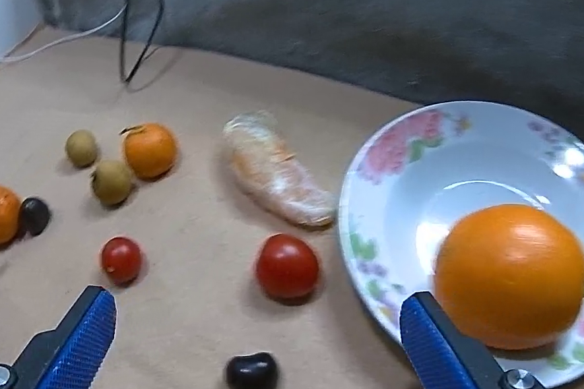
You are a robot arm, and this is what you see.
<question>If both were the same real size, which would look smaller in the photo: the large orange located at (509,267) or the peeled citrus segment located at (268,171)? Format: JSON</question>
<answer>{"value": "the peeled citrus segment"}</answer>
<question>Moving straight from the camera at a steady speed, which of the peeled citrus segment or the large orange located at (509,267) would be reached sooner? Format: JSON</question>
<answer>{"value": "the large orange"}</answer>
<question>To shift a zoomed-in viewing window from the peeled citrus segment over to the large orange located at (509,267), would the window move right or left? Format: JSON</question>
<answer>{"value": "right"}</answer>
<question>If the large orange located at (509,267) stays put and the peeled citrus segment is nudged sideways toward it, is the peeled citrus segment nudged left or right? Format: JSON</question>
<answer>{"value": "right"}</answer>
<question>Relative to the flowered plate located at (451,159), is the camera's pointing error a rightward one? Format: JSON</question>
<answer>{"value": "no"}</answer>
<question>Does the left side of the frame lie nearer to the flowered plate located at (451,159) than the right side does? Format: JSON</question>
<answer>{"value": "no"}</answer>
